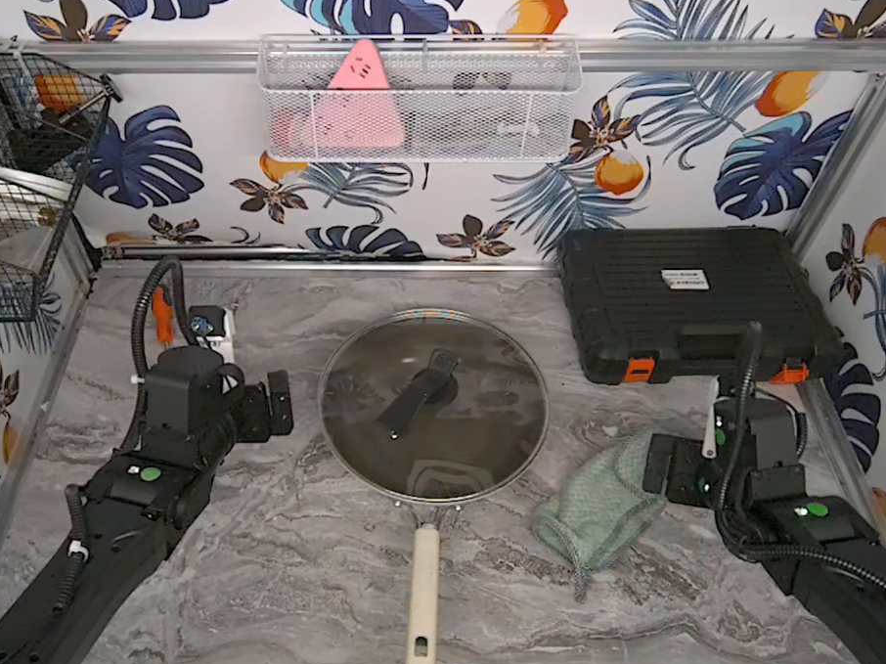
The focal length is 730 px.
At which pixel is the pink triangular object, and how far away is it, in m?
(359, 99), 0.942 m
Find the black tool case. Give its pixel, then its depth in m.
(709, 303), 1.114 m
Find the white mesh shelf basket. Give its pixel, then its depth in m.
(446, 97), 1.032 m
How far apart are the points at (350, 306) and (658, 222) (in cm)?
53.1
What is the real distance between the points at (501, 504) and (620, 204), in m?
0.534
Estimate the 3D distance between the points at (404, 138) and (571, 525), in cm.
53.4
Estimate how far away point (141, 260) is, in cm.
130.9
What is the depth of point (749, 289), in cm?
111.8
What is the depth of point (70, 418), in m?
1.053
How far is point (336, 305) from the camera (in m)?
1.192
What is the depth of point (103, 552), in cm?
52.6
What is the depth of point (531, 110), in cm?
88.3
